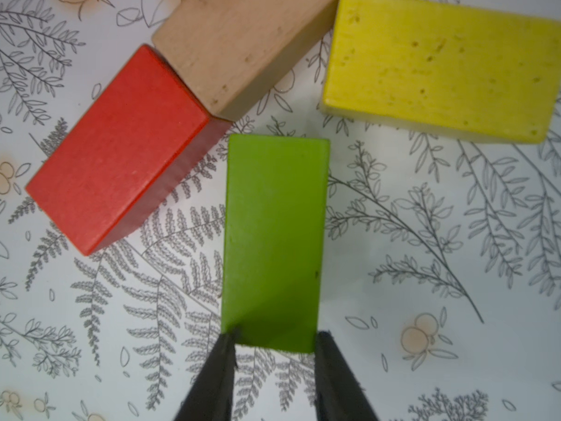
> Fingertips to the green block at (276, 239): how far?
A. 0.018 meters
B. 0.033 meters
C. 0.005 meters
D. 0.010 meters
B
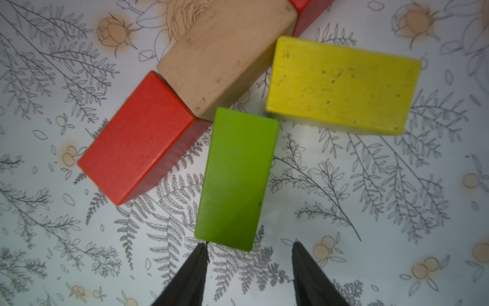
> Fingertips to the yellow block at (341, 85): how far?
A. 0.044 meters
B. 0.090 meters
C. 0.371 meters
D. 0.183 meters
B
